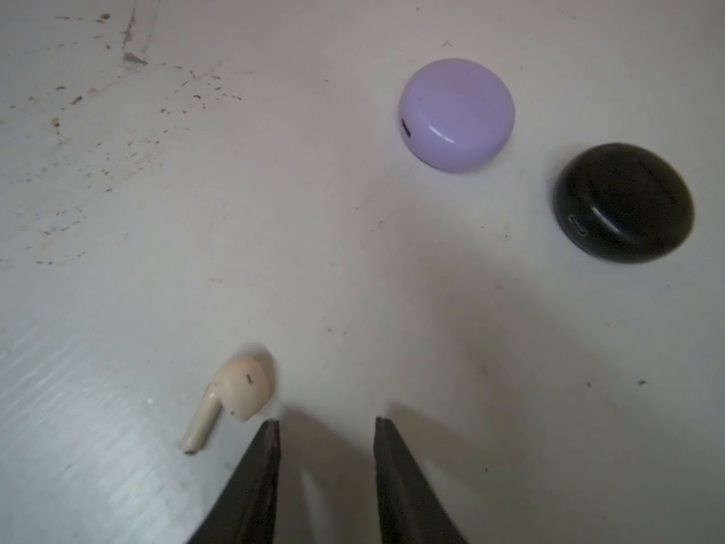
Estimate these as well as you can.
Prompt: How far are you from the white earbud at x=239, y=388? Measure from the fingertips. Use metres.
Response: I estimate 0.030 m.

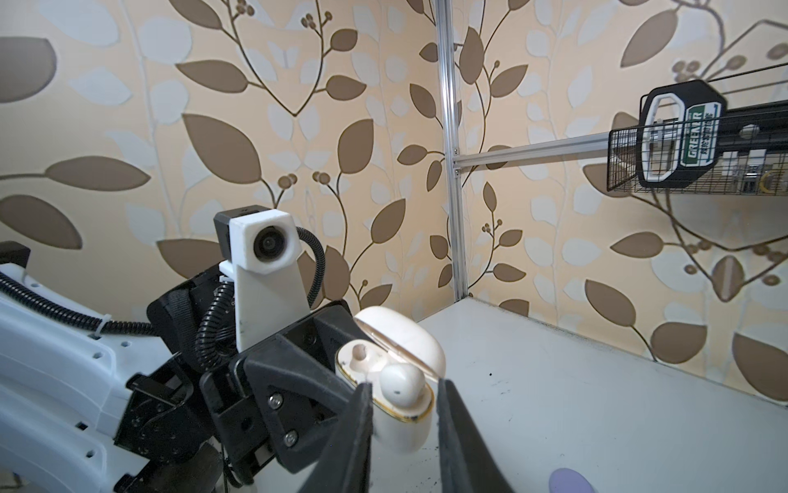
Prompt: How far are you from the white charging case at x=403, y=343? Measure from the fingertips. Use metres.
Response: I estimate 0.035 m.

